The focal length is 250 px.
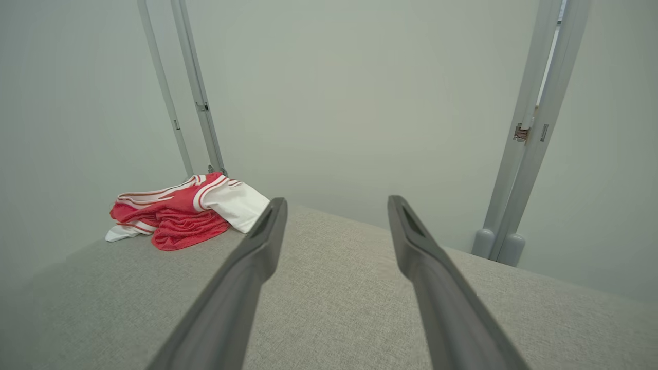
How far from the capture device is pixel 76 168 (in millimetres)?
615

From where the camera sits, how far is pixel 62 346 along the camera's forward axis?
0.814 ft

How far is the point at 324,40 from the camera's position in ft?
1.966

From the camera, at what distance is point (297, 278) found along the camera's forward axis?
0.310 m

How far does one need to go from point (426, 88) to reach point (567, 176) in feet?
1.038

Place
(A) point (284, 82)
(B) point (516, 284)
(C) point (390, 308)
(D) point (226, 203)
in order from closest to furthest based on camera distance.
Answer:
1. (C) point (390, 308)
2. (B) point (516, 284)
3. (D) point (226, 203)
4. (A) point (284, 82)

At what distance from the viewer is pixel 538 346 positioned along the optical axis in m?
0.222

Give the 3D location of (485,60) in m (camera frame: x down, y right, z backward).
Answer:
(-0.228, 0.291, -0.460)

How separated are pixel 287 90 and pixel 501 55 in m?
0.502

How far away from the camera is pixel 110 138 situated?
2.219 ft

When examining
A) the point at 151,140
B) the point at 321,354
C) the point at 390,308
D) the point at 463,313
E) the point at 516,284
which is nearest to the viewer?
the point at 463,313

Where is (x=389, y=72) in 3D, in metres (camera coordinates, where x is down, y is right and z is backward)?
(-0.245, 0.136, -0.554)

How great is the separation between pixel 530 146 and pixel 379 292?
0.432m

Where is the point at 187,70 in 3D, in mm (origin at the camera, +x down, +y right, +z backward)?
(-385, -478, -849)

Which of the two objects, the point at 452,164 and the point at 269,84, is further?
the point at 269,84

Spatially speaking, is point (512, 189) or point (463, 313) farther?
point (512, 189)

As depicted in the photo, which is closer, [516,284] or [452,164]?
[516,284]

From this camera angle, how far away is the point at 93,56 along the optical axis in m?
0.609

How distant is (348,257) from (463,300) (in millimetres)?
290

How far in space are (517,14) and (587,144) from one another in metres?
0.261

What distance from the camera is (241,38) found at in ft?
2.357

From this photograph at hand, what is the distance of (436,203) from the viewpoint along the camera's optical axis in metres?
0.617

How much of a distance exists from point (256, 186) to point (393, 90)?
0.609m
